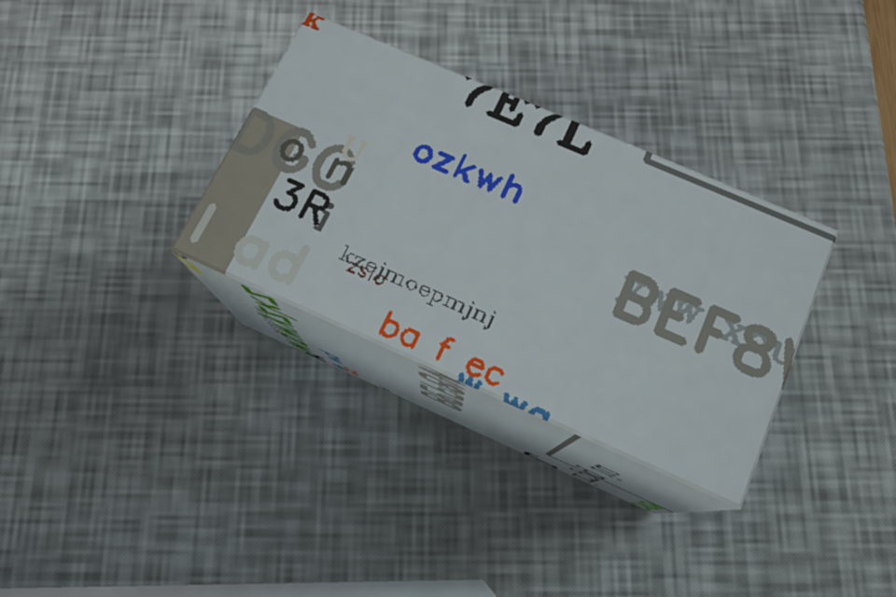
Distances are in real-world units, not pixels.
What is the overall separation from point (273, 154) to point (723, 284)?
0.356 feet

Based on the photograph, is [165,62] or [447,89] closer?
[447,89]

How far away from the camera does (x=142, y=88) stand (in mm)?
282

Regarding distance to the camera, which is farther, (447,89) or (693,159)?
(693,159)

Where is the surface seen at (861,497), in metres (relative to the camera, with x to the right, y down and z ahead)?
(0.124, 0.060, 0.249)

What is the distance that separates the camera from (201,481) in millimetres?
248

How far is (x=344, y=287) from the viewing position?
0.614ft

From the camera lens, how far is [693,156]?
0.913 feet

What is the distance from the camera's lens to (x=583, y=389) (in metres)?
0.182

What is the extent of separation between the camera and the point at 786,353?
18.4cm

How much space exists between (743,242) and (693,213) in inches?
0.52

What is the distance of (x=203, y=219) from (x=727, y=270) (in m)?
0.120

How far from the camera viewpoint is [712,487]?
17.6cm

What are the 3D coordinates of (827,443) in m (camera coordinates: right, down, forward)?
(0.116, 0.044, 0.254)

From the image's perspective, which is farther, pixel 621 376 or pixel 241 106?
pixel 241 106

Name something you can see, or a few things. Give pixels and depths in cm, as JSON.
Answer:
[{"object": "box", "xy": [510, 270], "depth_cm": 18.9}]

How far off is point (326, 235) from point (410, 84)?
0.043 metres

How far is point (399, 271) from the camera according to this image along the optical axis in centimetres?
18.8
